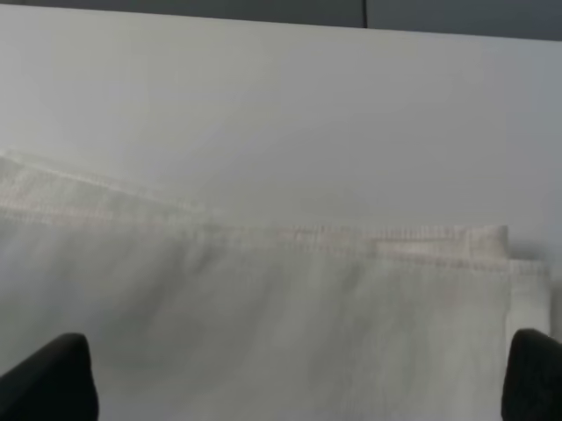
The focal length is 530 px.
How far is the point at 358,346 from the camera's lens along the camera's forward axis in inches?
10.19

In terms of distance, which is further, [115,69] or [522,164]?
[115,69]

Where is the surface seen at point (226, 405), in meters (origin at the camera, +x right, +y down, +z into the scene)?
(-0.027, 0.093, 0.259)

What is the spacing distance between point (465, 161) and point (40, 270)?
247mm

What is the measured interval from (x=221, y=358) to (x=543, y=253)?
0.545ft

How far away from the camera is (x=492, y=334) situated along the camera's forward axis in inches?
9.82

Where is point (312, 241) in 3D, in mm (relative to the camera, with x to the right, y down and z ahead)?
(16, 16, 287)

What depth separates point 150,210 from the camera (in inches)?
12.41

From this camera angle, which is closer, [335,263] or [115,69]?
[335,263]

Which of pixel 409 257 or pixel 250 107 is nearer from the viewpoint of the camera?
pixel 409 257

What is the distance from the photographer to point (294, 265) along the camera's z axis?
283mm

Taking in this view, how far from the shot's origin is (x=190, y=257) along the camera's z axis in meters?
0.297

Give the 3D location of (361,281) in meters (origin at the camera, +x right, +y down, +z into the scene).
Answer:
(0.040, 0.035, 0.272)

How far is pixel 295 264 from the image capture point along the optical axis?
283 mm

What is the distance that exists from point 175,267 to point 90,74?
0.167 metres

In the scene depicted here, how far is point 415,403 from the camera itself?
243 mm

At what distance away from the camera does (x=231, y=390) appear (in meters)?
0.261

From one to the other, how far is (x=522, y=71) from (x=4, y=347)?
330mm

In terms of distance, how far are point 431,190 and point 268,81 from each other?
5.06 inches

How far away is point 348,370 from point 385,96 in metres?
0.162

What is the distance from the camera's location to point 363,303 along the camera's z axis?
0.267 m
